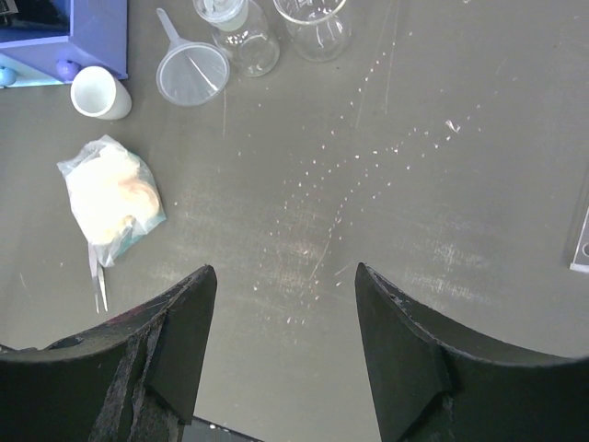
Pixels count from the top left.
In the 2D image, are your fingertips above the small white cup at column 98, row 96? No
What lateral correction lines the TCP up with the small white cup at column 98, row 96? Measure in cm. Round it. Left: 17 cm
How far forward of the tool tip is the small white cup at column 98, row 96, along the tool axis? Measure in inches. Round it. 9 in
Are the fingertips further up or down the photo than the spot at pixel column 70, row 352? Up
